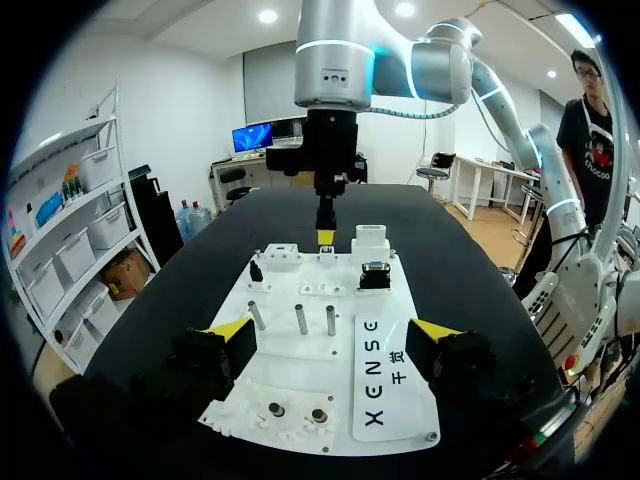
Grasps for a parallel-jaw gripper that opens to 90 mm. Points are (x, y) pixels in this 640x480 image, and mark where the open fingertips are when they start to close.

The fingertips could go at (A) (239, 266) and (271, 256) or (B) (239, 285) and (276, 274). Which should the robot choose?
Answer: B

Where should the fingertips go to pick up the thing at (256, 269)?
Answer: [[253, 293], [261, 270]]

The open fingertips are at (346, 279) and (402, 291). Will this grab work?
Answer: Yes

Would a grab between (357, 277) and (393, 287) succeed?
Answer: Yes

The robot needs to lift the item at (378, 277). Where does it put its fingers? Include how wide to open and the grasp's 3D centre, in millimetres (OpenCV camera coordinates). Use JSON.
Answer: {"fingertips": [[351, 283], [395, 282]], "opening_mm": 59, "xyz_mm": [57, 50, 265]}

